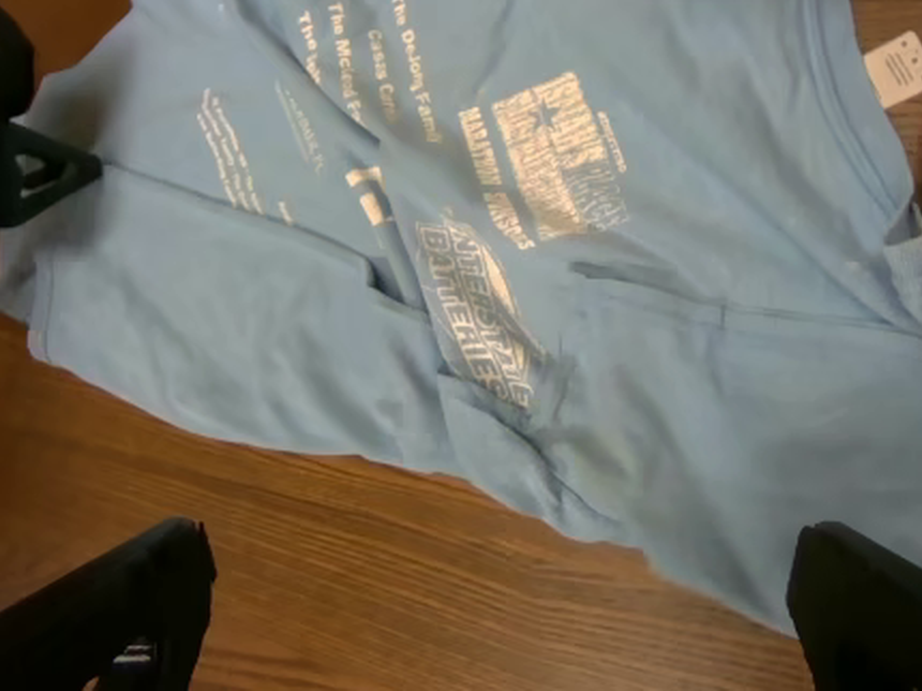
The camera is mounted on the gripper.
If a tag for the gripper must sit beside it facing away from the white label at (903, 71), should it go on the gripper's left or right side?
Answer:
Left.
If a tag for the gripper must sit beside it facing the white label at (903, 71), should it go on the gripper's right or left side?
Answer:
Right.
